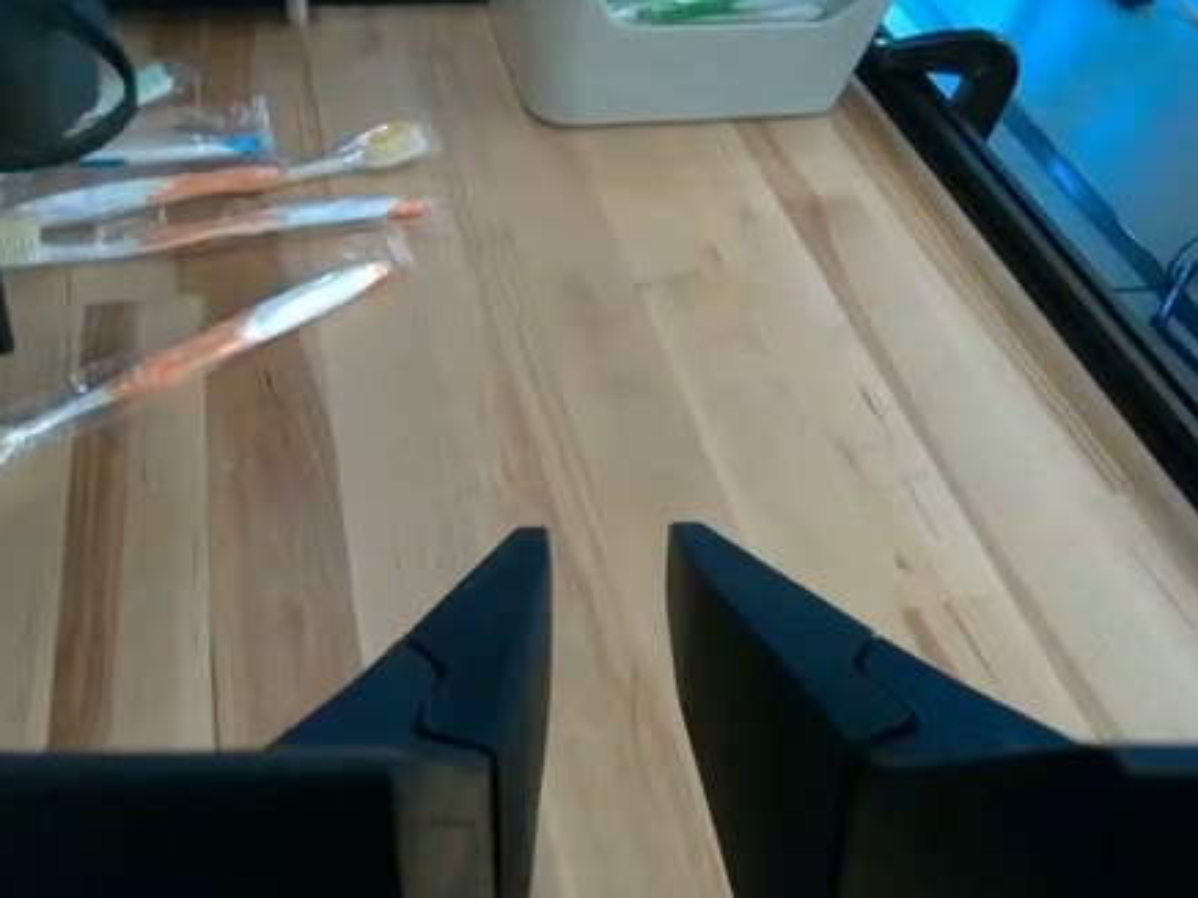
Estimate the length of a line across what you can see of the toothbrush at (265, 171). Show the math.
Physical span ≈ 17.2 cm
Endpoints: (36, 219), (426, 138)
Span in pixels = √((426 - 36)² + (219 - 138)²) = 398 px
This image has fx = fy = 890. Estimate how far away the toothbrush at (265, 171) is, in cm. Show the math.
Distance from the camera = focal length × physical span / span in pixels = 890 × 17.2 / 398 = 38.5 cm
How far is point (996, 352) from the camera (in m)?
0.383
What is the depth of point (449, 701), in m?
0.063
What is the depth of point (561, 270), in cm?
38.6
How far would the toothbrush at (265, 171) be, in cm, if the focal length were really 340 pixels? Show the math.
Distance from the camera = focal length × physical span / span in pixels = 340 × 17.2 / 398 = 14.7 cm
